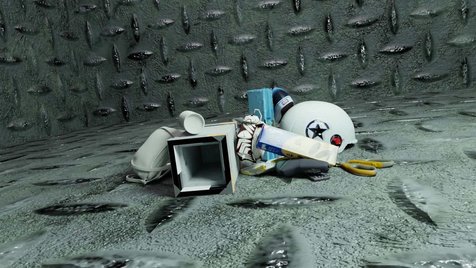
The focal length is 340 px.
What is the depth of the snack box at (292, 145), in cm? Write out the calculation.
Opposite edges: (259, 135), (336, 158)
Real size parallel to the image plane ≈ 21.1 cm
Size in pixels = sqrt((336 - 259)^2 + (158 - 135)^2) = 80 px
Distance from the camera = focal length * real size / size in pixels = 340 * 21.1 / 80 = 89.7 cm
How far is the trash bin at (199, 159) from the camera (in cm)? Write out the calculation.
Opposite edges: (205, 124), (205, 195)
Real size parallel to the image plane ≈ 19.2 cm
Size in pixels = 195 - 124 = 71 px
Distance from the camera = focal length * real size / size in pixels = 340 * 19.2 / 71 = 91.9 cm
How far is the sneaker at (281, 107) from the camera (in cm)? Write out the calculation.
Opposite edges: (276, 87), (279, 123)
Real size parallel to the image plane ≈ 13.2 cm
Size in pixels = sqrt((279 - 276)^2 + (123 - 87)^2) = 36 px
Distance from the camera = focal length * real size / size in pixels = 340 * 13.2 / 36 = 124.7 cm
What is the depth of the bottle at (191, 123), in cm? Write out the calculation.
Opposite edges: (178, 122), (204, 122)
Real size parallel to the image plane ≈ 7.1 cm
Size in pixels = 204 - 178 = 26 px
Distance from the camera = focal length * real size / size in pixels = 340 * 7.1 / 26 = 92.8 cm
